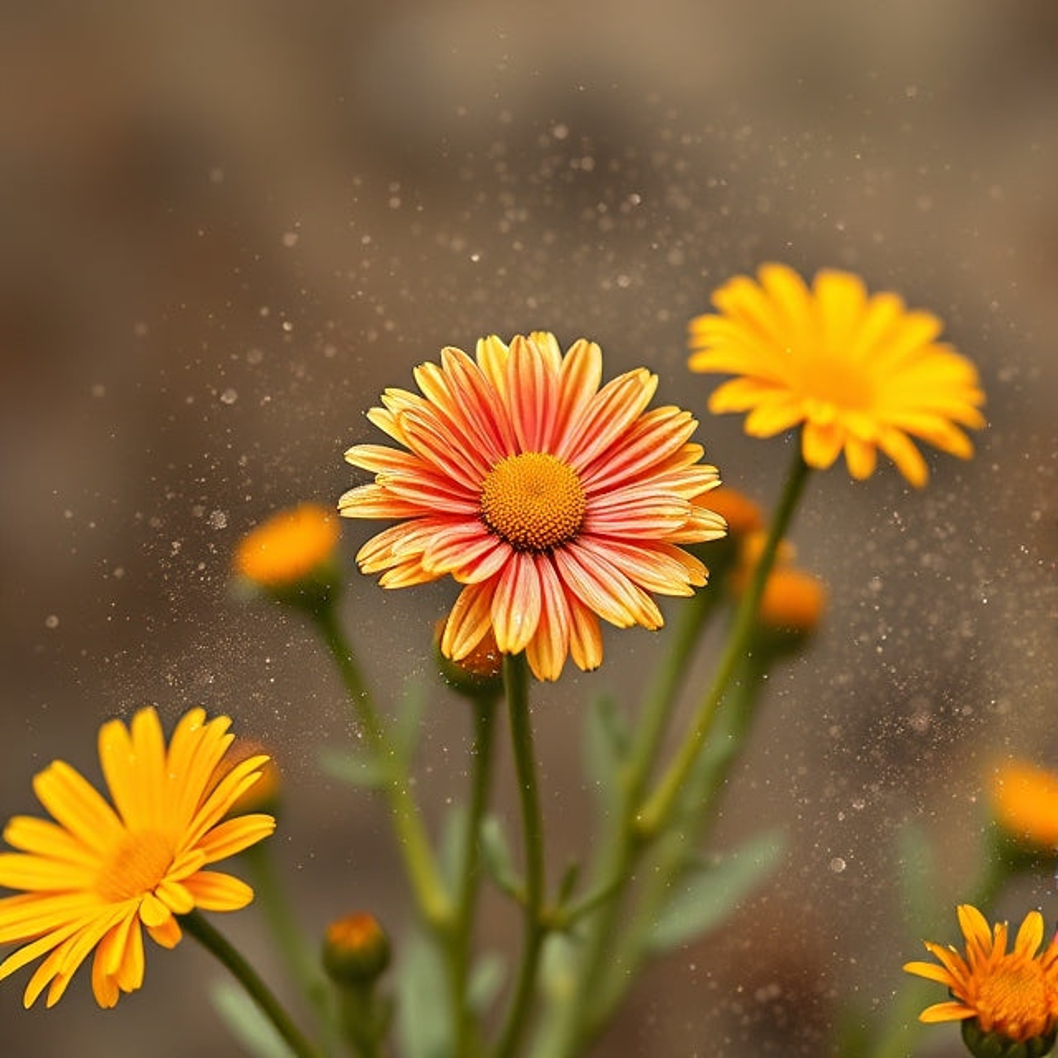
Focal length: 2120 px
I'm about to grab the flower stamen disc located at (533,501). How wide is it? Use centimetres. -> approximately 1.2 centimetres
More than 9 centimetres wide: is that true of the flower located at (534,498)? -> no
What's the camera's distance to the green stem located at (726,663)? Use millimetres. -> approximately 276 millimetres
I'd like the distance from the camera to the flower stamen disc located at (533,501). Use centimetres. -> approximately 24.3 centimetres
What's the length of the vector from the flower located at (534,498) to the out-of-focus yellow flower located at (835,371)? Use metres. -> approximately 0.047 metres
